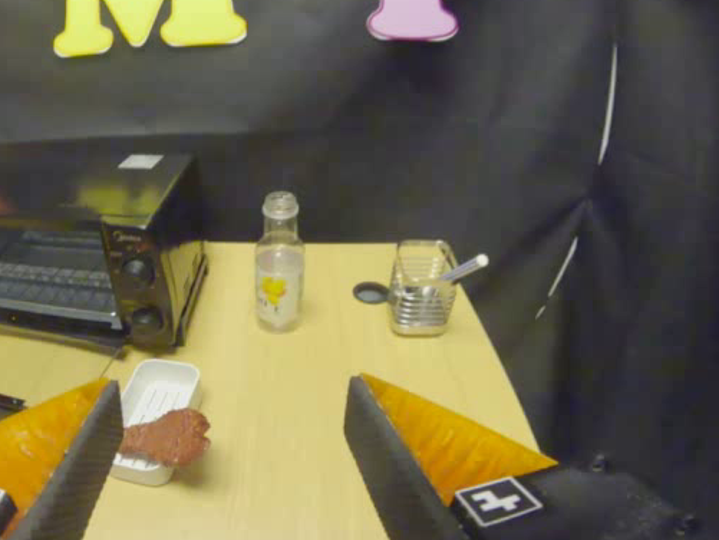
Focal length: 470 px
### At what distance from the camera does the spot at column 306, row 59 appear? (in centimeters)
70.3 cm

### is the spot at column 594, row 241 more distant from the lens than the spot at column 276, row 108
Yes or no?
yes

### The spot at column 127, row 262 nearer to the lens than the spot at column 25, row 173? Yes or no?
yes

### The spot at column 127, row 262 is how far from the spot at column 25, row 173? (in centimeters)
30.5 cm

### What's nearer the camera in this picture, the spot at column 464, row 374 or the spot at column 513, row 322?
the spot at column 464, row 374

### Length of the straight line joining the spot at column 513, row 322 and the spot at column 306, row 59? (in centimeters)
81.2 cm

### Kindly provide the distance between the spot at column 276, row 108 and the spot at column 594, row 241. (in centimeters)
72.2 cm

